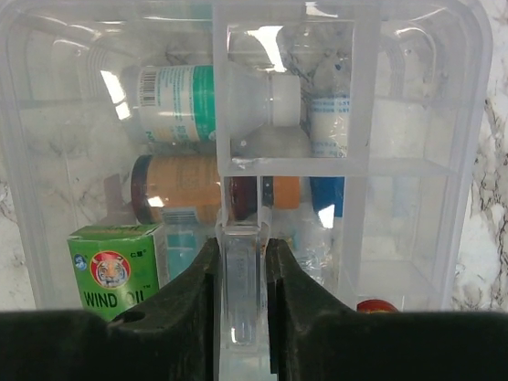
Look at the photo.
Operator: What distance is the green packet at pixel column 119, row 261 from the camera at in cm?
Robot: ~13.1 centimetres
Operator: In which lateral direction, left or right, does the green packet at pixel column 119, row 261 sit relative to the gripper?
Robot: Left
